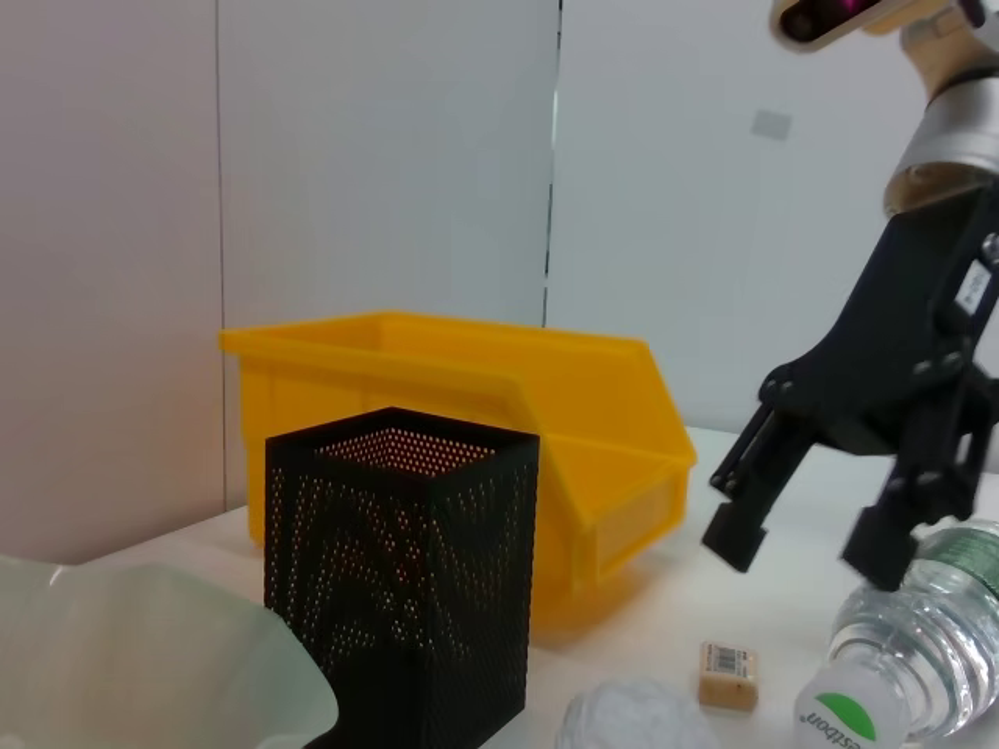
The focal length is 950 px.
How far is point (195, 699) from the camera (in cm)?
32.0
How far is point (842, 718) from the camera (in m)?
0.309
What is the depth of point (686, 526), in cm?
59.1
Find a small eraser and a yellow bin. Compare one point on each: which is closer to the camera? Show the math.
Small eraser: pixel (729, 670), depth ≈ 38.4 cm
Yellow bin: pixel (590, 394), depth ≈ 53.5 cm
Depths: 38.4 < 53.5
Closer to the camera: small eraser
